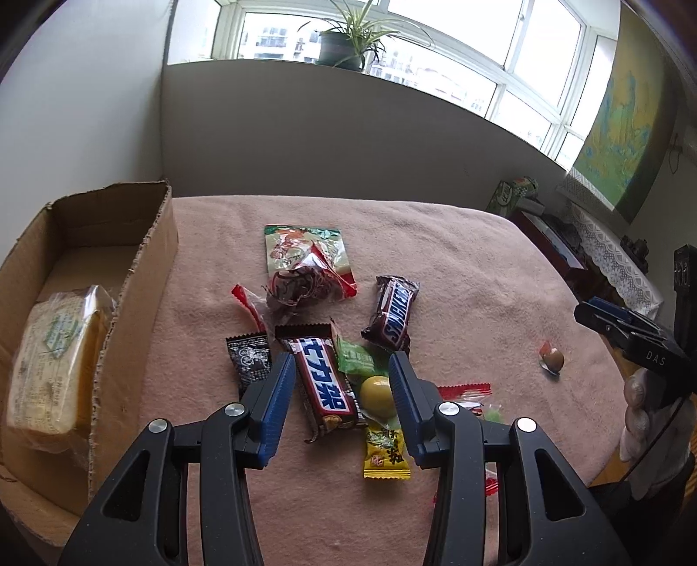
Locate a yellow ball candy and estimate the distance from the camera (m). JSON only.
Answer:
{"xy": [376, 394], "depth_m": 0.156}

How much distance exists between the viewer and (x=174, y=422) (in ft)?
0.41

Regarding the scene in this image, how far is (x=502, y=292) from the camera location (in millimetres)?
281

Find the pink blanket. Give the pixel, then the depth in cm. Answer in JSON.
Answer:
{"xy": [458, 261], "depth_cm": 30.1}

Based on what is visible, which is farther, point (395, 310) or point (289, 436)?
point (395, 310)

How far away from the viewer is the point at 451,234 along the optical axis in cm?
33.8

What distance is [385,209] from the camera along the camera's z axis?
1.106 ft

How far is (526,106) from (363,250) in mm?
2046

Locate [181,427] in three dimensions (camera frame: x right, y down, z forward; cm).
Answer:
(-5.4, 4.6, 6.8)

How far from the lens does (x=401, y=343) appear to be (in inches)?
7.57

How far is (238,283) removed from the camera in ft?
0.68

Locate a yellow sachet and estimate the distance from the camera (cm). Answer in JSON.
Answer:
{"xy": [386, 453], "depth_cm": 13.5}

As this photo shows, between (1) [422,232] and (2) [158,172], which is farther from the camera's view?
(2) [158,172]

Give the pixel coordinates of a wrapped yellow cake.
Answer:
(57, 361)

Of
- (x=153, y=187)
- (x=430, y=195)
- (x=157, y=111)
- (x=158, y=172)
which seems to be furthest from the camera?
(x=430, y=195)

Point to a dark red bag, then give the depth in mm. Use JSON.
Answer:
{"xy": [301, 285], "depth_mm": 177}

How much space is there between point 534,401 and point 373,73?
1562 millimetres

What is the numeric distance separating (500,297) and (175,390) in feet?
1.06

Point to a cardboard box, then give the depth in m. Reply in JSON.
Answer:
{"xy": [130, 278], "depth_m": 0.110}

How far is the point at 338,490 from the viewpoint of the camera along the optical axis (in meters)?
0.12

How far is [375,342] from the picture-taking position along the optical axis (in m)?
0.19

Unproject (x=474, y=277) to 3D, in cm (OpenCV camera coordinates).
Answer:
(15.1, -1.4, 28.4)

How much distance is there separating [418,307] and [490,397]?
10.4 centimetres
